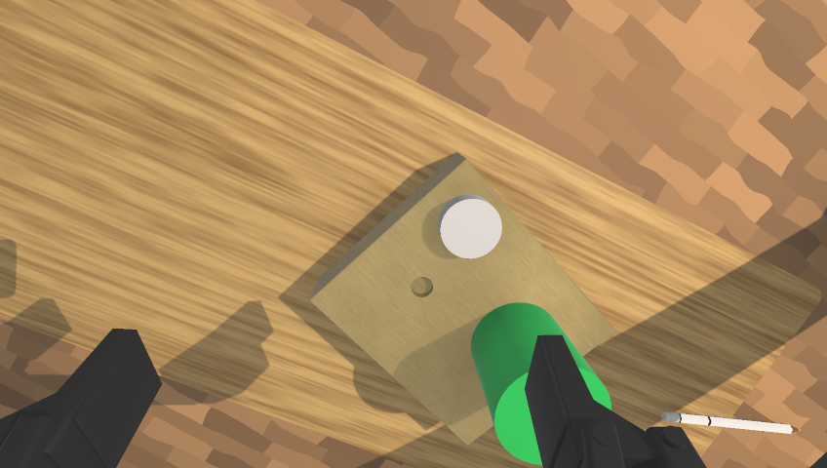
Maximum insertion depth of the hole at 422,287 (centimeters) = 0.5
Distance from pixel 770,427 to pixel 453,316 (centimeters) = 26.6
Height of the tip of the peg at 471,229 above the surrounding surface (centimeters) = 1.3
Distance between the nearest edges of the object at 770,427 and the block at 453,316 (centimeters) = 10.4
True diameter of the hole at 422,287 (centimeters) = 1.3
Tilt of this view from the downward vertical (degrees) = 16
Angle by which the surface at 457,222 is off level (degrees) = 0
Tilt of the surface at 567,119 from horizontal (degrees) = 0
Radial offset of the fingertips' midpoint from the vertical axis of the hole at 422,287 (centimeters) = 4.3
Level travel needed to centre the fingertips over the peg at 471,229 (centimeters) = 5.6
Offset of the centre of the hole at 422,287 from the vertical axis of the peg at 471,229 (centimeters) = 4.5
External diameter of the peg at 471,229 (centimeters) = 3.3
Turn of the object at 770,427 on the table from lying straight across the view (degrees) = 8
